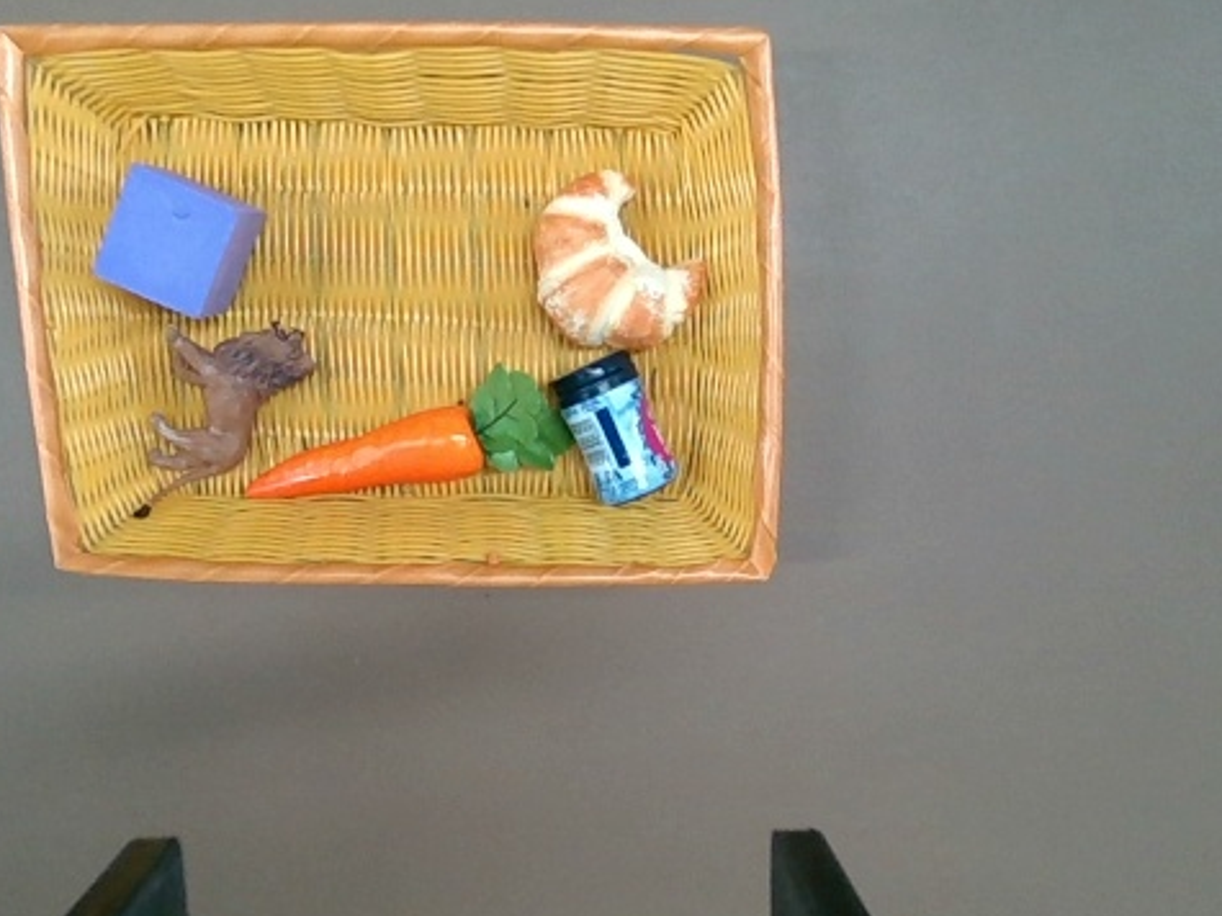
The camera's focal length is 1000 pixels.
The basket at (402,153) less wide than 30 inches? True or false?
true
How much distance separates the camera from the basket at (402,153)?
22.0 inches
